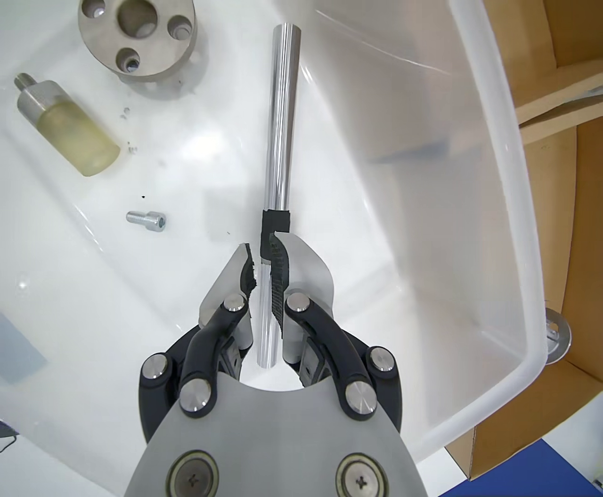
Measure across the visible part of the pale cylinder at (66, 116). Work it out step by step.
Real size ≈ 2.5 cm
Edge pixels: (45, 138), (78, 105)
Apparent size = √((78 − 45)² + (138 − 105)²) = 47 px
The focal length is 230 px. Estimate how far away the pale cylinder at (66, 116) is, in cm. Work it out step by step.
Depth = focal length × real size ÷ apparent size = 230 × 2.5 ÷ 47 = 12.2 cm
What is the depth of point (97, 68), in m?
0.123
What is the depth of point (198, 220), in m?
0.154
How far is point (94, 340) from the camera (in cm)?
16.2
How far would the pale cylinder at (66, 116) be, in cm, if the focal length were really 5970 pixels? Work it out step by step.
Depth = focal length × real size ÷ apparent size = 5970 × 2.5 ÷ 47 = 317.6 cm
